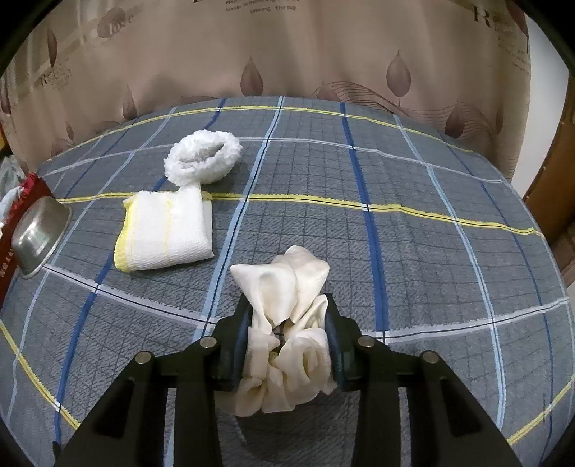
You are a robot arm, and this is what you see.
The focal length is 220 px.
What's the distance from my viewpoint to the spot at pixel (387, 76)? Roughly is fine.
28 cm
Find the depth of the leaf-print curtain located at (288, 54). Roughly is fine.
27 cm
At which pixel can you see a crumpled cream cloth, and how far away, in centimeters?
(284, 287), 10 cm
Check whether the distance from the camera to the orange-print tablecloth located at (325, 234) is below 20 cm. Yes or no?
not in view
